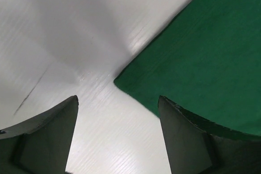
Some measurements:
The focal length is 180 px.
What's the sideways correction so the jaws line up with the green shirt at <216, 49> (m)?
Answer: right: 0.097 m
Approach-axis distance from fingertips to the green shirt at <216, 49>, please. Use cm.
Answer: roughly 5.0 cm
